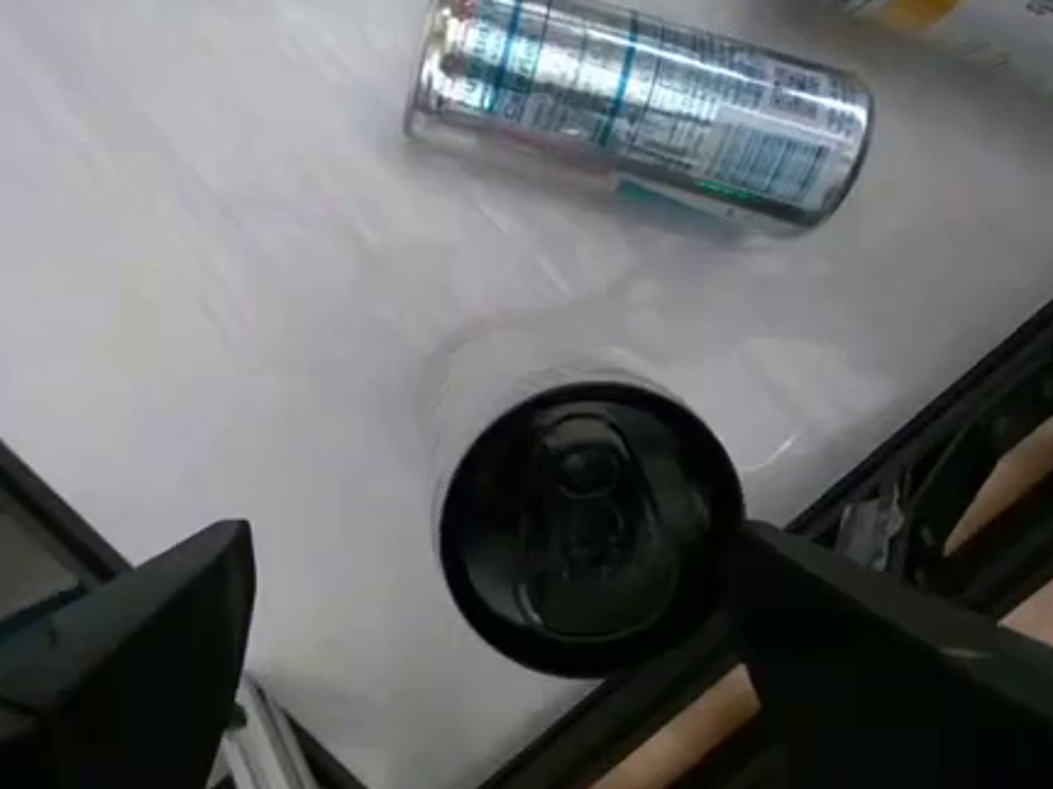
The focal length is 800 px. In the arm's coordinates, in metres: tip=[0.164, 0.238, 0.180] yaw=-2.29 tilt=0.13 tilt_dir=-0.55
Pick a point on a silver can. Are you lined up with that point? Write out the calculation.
Silver can: pixel (636, 108)
Going straight down, the gripper lands at: (488, 498)
Gap right in the picture: about 0.047 m
Gap up in the picture: about 0.080 m
Picture right, in the arm's axes = (cos(yaw), sin(yaw)) = (cos(-2.29), sin(-2.29)) = (-0.659, -0.752)
Picture up, in the arm's axes = (-sin(yaw), cos(yaw)) = (0.752, -0.659)
Move = gap right * picture right + gap up * picture up = 0.047 * (-0.659, -0.752) + 0.080 * (0.752, -0.659) = (0.029, -0.088) m
Goal = tip + move = (0.164, 0.238) + (0.029, -0.088) = (0.193, 0.150) m
Distance to move = sqrt(0.029^2 + (-0.088)^2) = 0.093 m
Lined up (within 0.02 m)? 0.093 >= 0.02, so no
